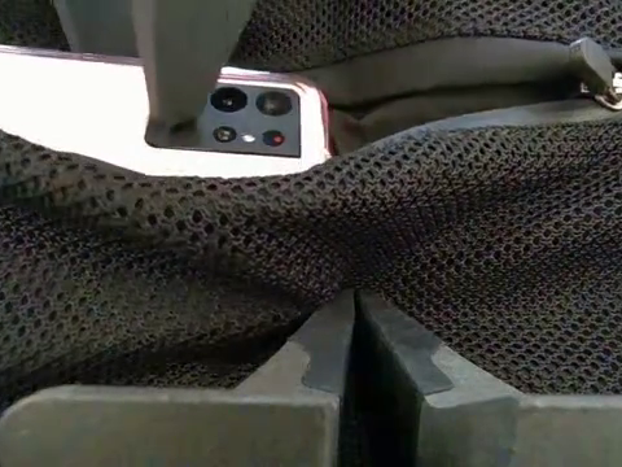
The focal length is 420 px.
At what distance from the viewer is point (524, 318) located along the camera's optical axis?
0.122 m

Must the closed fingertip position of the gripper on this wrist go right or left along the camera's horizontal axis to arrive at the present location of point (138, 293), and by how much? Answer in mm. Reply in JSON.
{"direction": "left", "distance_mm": 55}

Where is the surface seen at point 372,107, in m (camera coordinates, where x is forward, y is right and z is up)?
(0.155, 0.023, 0.047)

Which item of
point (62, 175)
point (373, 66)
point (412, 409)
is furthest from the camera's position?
point (373, 66)

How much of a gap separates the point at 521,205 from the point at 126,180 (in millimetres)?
108

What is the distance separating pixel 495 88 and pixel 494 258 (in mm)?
62

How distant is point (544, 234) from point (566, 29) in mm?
74

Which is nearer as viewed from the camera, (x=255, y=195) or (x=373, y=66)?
(x=255, y=195)

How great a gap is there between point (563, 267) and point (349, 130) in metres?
0.083

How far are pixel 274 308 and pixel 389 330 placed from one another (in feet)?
0.128

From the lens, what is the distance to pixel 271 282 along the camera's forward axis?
10.6 cm

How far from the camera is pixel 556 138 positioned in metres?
0.119

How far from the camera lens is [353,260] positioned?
11.3 centimetres

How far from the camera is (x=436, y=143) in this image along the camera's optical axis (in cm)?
10.9

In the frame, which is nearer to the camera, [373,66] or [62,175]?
[62,175]

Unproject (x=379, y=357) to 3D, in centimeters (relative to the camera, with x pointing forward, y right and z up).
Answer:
(7.8, 1.3, -2.3)

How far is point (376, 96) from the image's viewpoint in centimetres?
15.2

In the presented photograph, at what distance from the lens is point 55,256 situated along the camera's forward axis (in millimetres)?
106

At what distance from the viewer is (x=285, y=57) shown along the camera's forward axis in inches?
6.29

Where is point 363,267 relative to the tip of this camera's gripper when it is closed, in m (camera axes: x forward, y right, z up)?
(0.007, 0.003, 0.011)

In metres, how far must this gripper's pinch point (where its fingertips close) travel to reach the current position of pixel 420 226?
0.029

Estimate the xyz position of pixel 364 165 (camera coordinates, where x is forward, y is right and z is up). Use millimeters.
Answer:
(105, 13, 17)

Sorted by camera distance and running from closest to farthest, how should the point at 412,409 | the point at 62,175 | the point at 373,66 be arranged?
the point at 412,409, the point at 62,175, the point at 373,66

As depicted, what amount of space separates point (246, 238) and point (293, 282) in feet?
0.055

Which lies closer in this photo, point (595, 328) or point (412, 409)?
point (412, 409)

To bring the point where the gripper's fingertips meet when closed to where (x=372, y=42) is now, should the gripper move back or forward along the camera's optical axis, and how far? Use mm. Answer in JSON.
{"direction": "forward", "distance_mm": 45}

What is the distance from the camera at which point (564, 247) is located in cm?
12.3
